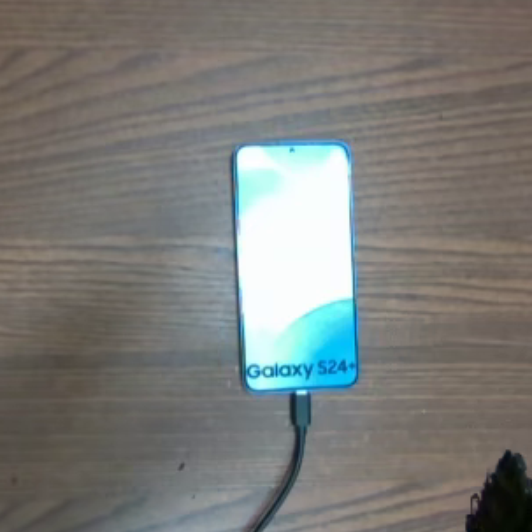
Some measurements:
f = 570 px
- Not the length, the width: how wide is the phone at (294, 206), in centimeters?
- The phone at (294, 206) is approximately 7.5 centimeters in width.
